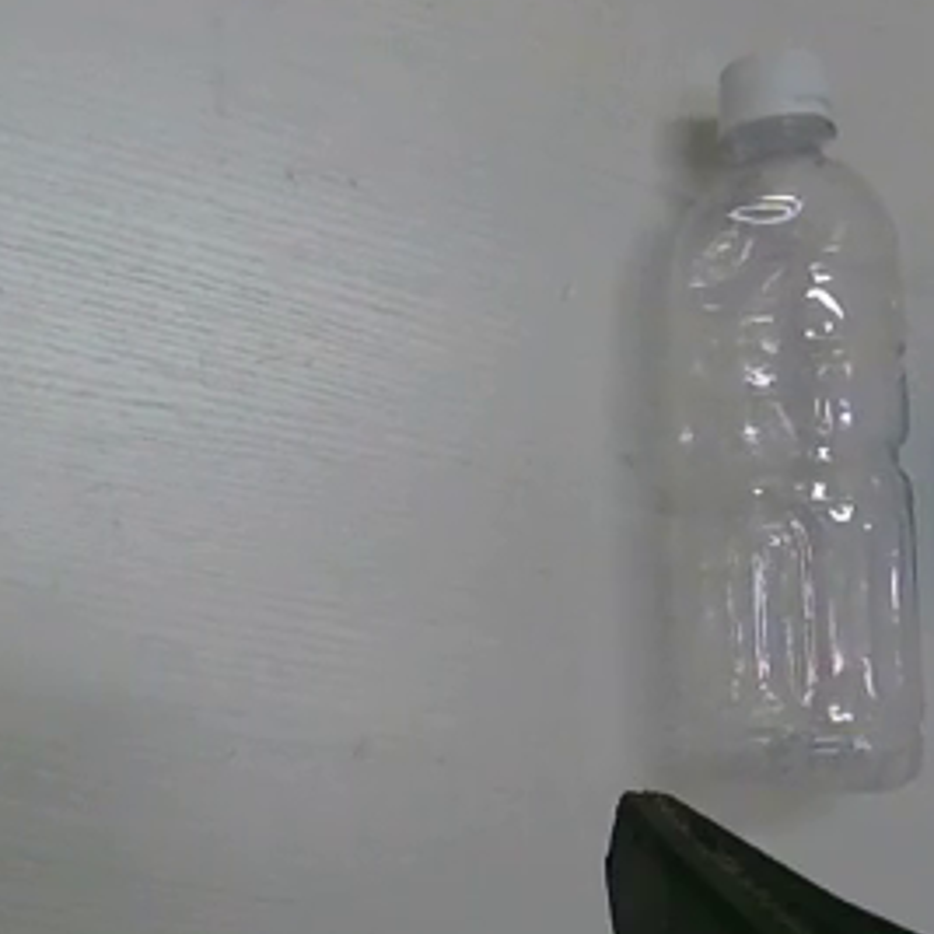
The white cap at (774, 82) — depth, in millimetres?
399mm
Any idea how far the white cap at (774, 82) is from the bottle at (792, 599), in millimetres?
154mm
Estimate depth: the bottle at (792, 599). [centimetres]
43cm
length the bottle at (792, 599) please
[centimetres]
22cm
